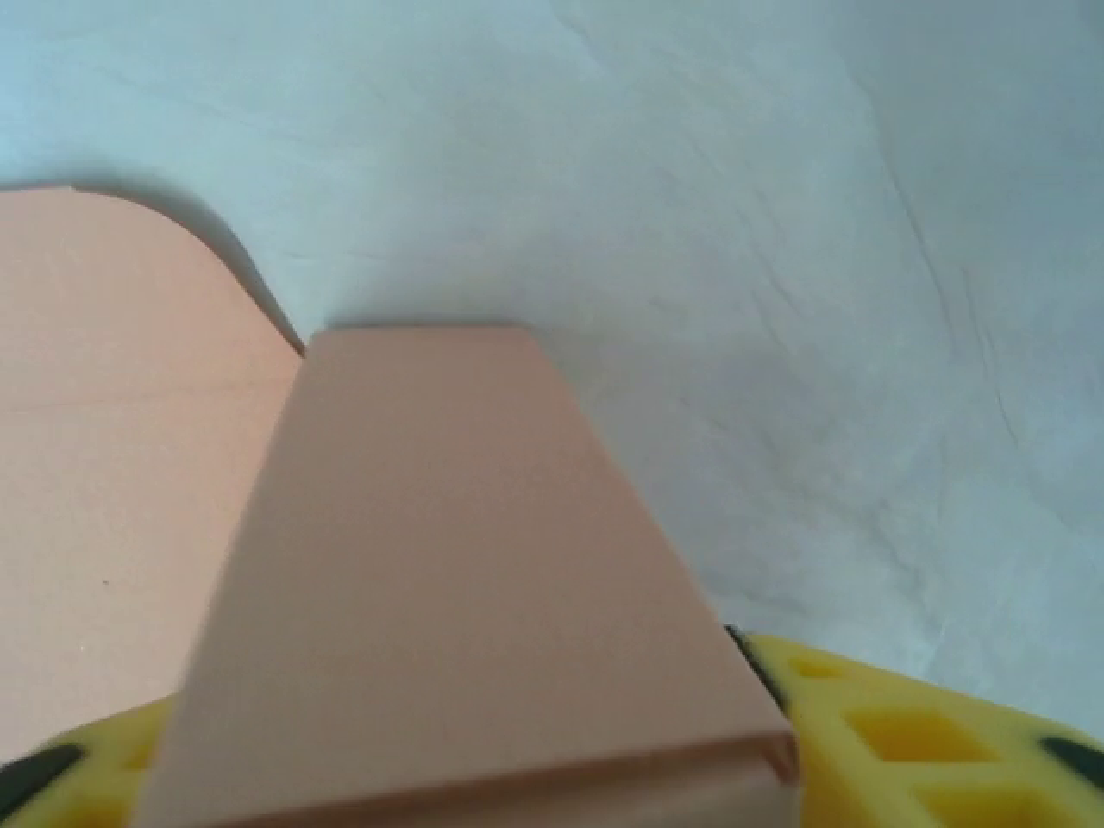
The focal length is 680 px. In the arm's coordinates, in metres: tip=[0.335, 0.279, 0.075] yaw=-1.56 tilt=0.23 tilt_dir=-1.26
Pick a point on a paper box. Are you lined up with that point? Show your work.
Paper box: at (457, 633)
Spot straight below the gripper: (492, 473)
Error right in the image ≈ -0.013 m
Error up in the image ≈ 0.028 m (measured parallel to the ground, though from here the point appears below the landing spot)
Image right, in the arm's axes = (cos(yaw), sin(yaw)) = (cos(-1.56), sin(-1.56)) = (0.011, -1.000)
Image up, in the arm's axes = (-sin(yaw), cos(yaw)) = (1.000, 0.011)
Move = error right × image right + error up × image up = -0.013 × (0.011, -1.000) + 0.028 × (1.000, 0.011) = (0.028, 0.013) m
Target = tip + move = (0.335, 0.279) + (0.028, 0.013) = (0.363, 0.292) m
Length of the move = √(0.028² + 0.013²) = 0.031 m
Lined up (within 0.02 m)? 0.031 ≥ 0.02, so no
